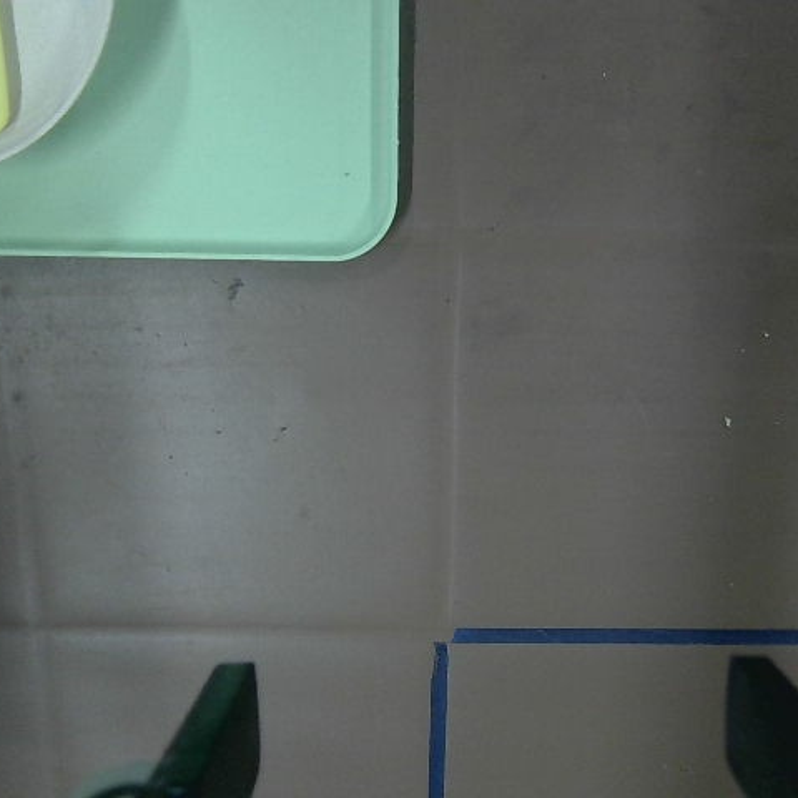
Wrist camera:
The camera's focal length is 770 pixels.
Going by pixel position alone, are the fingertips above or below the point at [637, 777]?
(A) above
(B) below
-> A
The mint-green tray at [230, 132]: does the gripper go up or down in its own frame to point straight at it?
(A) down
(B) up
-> B
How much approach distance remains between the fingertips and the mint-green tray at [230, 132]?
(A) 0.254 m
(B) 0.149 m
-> A
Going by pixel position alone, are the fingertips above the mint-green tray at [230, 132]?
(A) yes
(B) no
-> B
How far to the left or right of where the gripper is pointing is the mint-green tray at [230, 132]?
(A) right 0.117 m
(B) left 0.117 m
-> B
